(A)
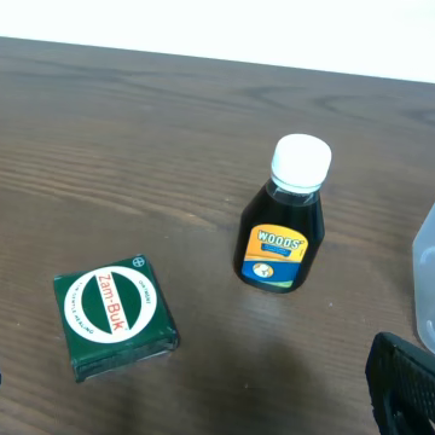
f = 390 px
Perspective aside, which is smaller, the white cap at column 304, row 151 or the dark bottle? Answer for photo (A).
The white cap
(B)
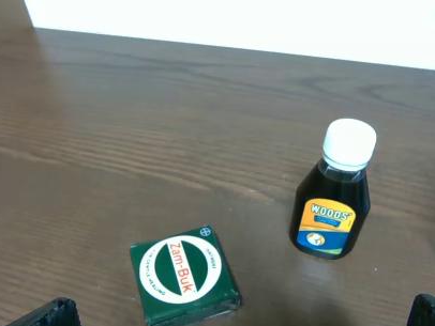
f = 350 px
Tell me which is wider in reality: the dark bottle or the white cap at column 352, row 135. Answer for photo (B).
The dark bottle
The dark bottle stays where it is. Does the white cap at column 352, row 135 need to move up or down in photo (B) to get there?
Down
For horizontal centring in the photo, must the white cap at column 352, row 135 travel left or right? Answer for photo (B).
Left
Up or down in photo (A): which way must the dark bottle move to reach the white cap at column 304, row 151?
Up
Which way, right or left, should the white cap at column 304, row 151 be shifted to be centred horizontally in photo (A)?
Left
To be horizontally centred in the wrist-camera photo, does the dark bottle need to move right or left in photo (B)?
Left
